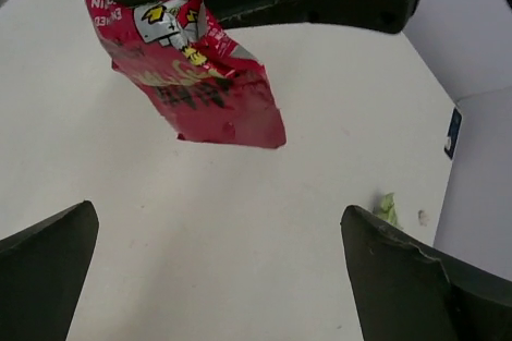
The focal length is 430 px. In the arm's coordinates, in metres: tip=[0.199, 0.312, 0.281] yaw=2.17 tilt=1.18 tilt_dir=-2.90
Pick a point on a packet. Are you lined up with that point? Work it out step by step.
Packet: pixel (207, 85)
Where the gripper would land if it went straight down: (21, 224)
Error right in the picture ≈ 0.006 m
Error up in the picture ≈ 0.054 m
Picture right, in the arm's axes = (cos(yaw), sin(yaw)) = (cos(2.17), sin(2.17)) = (-0.564, 0.826)
Picture up, in the arm's axes = (-sin(yaw), cos(yaw)) = (-0.826, -0.564)
Move = error right × picture right + error up × picture up = 0.006 × (-0.564, 0.826) + 0.054 × (-0.826, -0.564) = (-0.048, -0.025) m
Goal = tip + move = (0.199, 0.312) + (-0.048, -0.025) = (0.151, 0.287) m
Distance to move = √((-0.048)² + (-0.025)²) = 0.054 m
Lined up (within 0.02 m)? 0.054 ≥ 0.02, so no
